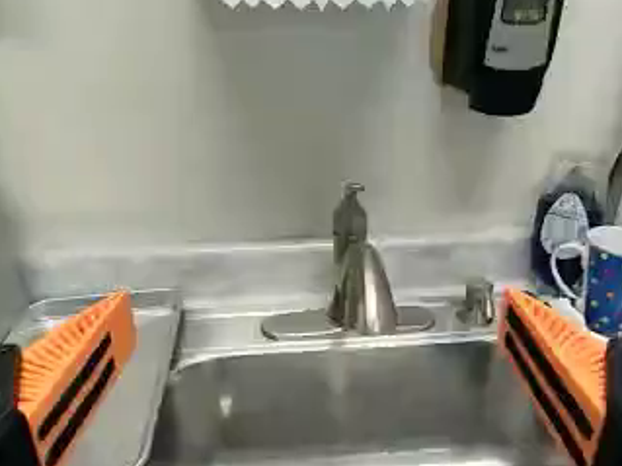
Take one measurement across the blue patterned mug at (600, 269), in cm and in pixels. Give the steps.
Actual size ~ 12.9 cm
Edge pixels: (583, 311), (619, 227)
Size in the image = sqrt((619 - 583)**2 + (311 - 227)**2) = 91 px
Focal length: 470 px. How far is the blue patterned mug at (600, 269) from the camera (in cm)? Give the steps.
Depth = focal length * actual size / size in the image = 470 * 12.9 / 91 = 66.6 cm
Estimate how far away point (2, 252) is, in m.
0.657
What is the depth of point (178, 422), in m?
0.617
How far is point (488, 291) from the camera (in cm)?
68.4
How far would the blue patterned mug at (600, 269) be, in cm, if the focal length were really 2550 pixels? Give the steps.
Depth = focal length * actual size / size in the image = 2550 * 12.9 / 91 = 361.5 cm
